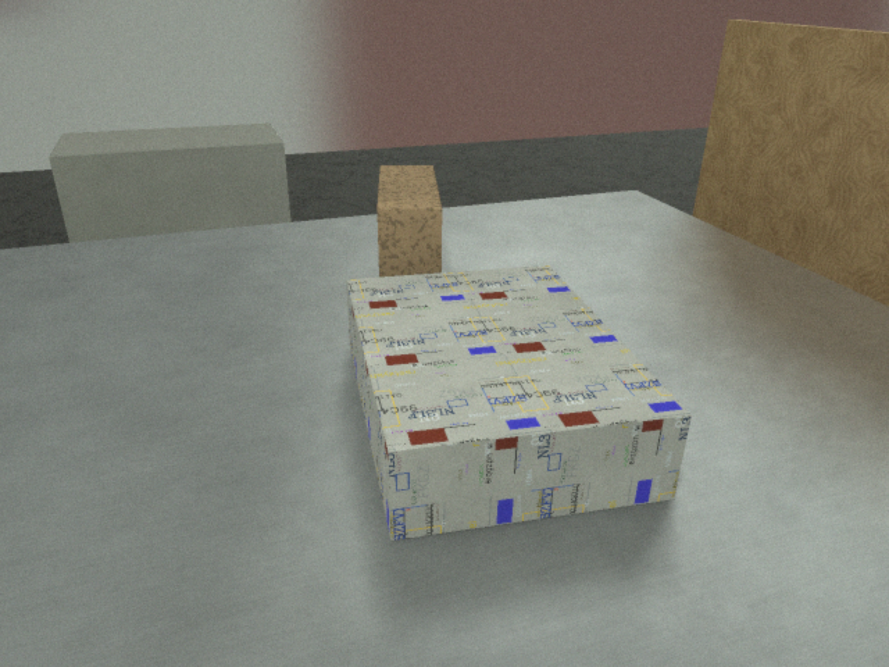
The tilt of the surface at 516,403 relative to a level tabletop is 0°.
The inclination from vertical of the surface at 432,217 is 0°.
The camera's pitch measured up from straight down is 63°.
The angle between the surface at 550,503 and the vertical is 0°.
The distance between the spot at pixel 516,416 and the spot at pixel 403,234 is 9.5 in.
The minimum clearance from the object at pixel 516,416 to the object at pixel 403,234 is 1.4 in.
